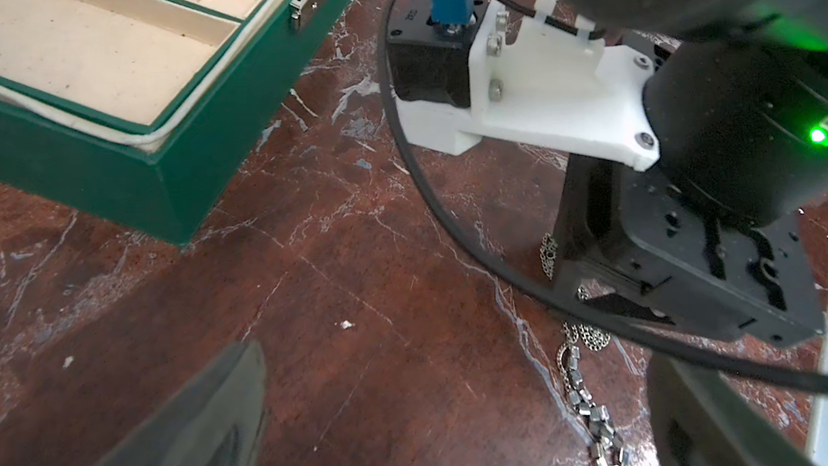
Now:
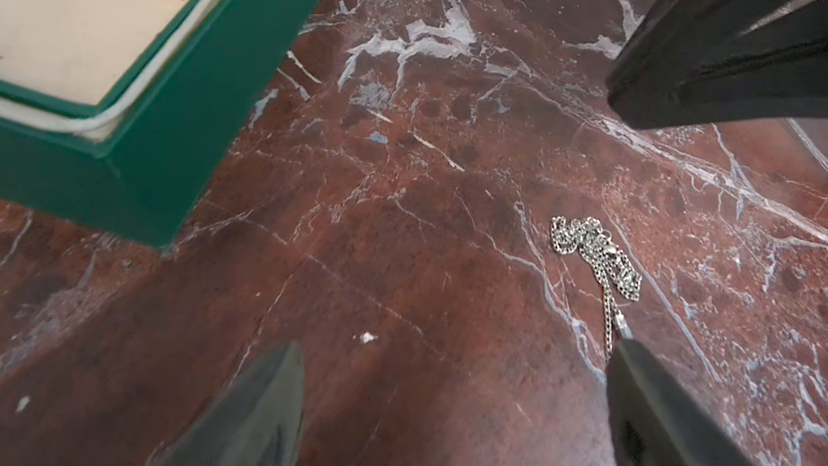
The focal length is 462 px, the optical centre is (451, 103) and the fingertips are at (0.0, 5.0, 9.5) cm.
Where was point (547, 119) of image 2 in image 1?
[507, 154]
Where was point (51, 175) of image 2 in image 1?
[104, 180]
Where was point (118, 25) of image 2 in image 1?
[159, 63]
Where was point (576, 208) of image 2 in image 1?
[527, 229]
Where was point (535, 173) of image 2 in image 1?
[494, 199]
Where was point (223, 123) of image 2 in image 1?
[237, 146]
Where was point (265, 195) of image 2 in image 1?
[267, 207]
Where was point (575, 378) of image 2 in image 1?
[515, 365]
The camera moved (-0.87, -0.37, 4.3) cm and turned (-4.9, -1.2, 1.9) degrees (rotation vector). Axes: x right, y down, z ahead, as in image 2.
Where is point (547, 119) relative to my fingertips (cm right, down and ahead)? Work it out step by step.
Match in image 1: (507, 154)
Lens distortion: small
Without the rotation = (507, 154) rotated by (4.9, 1.2, -1.9) degrees = (518, 112)
Parallax in x = 518 - 547 = -29 px
Pixels from centre = 518 - 451 = 67 px
Depth = (focal length × move right - pixels from centre × move ahead) / parallax = (462 × (-0.87) - 67 × 4.3) / (-29) = (-401.94 - 288.1) / (-29) = -690.04 / (-29) = 23.8 cm
Right of the camera = (x - centre x) × depth / focal length = (547 - 451) × 23.8 / 462 = 4.9 cm
Down from the camera = (y - centre y) × depth / focal length = (119 - 103) × 23.8 / 462 = 0.8 cm
Offset = (right, down, depth) - fingertips = (4.9, 0.8, 23.8) - (0.0, 5.0, 9.5) = (4.9, -4.2, 14.3) cm
Is that point where the fingertips would close? no
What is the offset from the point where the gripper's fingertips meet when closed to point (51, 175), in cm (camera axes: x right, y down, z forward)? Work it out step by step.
Match in image 1: (104, 180)
Lens distortion: small
Without the rotation = (104, 180) rotated by (4.9, 1.2, -1.9) degrees = (125, 150)
Parallax in x = 125 - 51 = 74 px
Pixels from centre = 125 - 451 = -326 px
Depth = (focal length × move right - pixels from centre × move ahead) / parallax = (462 × (-0.87) - (-326) × 4.3) / 74 = (-401.94 - (-1401.8)) / 74 = 999.86 / 74 = 13.5 cm
Right of the camera = (x - centre x) × depth / focal length = (51 - 451) × 13.5 / 462 = -11.7 cm
Down from the camera = (y - centre y) × depth / focal length = (175 - 103) × 13.5 / 462 = 2.1 cm
Offset = (right, down, depth) - fingertips = (-11.7, 2.1, 13.5) - (0.0, 5.0, 9.5) = (-11.7, -2.9, 4.0) cm
Is that point where the fingertips would close? no
